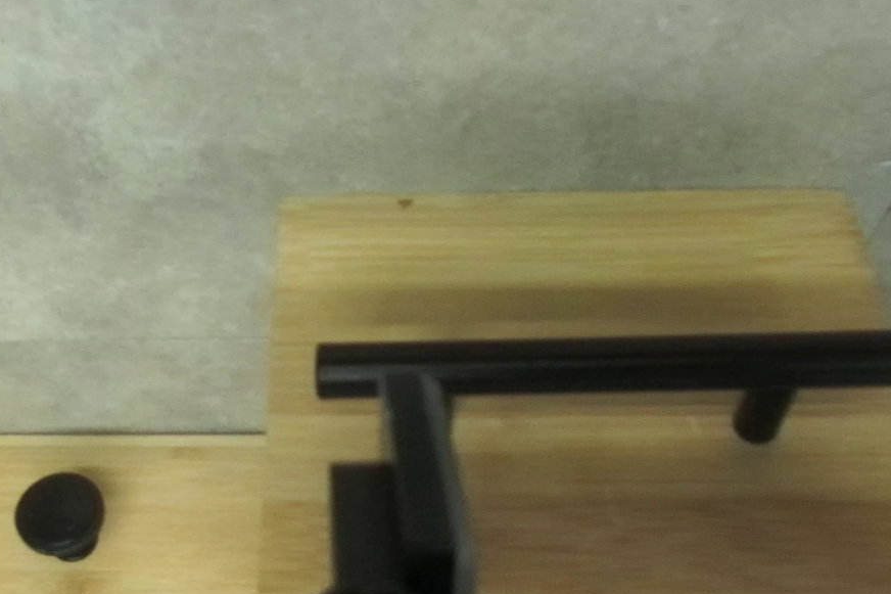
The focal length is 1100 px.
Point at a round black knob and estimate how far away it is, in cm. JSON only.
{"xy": [61, 505], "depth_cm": 38.7}
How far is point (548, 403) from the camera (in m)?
0.281
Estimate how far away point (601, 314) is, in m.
0.286
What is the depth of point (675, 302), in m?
0.286
